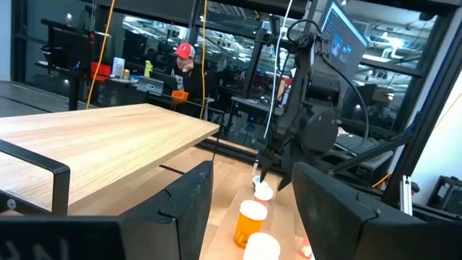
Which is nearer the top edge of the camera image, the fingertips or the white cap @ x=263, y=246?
The fingertips are closer to the top edge than the white cap @ x=263, y=246.
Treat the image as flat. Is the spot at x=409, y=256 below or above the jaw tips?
In the image, the spot at x=409, y=256 is below the jaw tips.
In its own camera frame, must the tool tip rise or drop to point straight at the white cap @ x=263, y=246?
Nudge it down.
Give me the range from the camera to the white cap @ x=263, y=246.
27.7 centimetres, roughly.
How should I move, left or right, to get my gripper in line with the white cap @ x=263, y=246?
For the white cap @ x=263, y=246, it's right.
